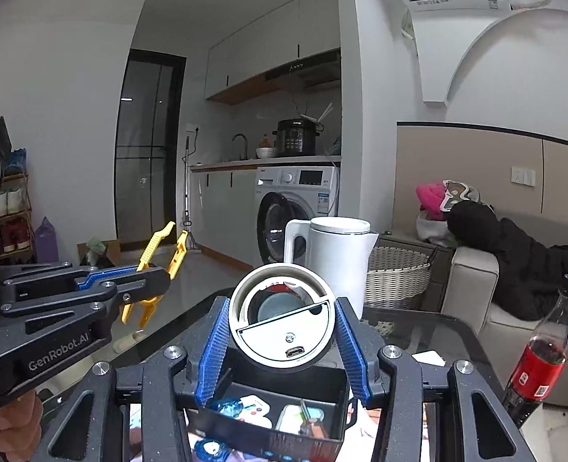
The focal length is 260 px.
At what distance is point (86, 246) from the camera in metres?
1.298

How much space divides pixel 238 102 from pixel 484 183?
2520 mm

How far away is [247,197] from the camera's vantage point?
1.933 m

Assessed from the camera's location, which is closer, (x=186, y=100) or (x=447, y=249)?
(x=447, y=249)

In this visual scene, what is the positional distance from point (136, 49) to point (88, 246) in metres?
2.082

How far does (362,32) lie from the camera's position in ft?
3.550

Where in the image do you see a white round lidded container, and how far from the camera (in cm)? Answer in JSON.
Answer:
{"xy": [281, 320], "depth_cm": 11.3}

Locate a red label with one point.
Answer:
(541, 368)

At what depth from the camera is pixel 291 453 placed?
0.191 metres

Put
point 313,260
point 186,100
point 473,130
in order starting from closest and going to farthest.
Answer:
point 313,260, point 473,130, point 186,100

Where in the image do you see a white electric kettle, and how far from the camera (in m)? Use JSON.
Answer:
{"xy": [343, 262], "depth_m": 0.507}

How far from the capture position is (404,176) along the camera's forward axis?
5.085 feet

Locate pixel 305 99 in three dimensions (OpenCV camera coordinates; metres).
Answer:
(0.191, -1.165, 2.047)

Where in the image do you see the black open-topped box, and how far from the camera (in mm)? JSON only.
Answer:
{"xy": [299, 437], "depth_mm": 183}

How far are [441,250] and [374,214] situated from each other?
45.0 cm

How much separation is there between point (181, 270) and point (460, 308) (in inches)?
79.52

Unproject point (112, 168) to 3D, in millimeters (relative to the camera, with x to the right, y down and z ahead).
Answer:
(-1194, -449, 1459)

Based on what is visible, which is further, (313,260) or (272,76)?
(272,76)

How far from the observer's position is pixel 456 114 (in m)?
1.250

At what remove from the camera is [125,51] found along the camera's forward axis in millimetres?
1294

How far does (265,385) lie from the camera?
0.320 metres
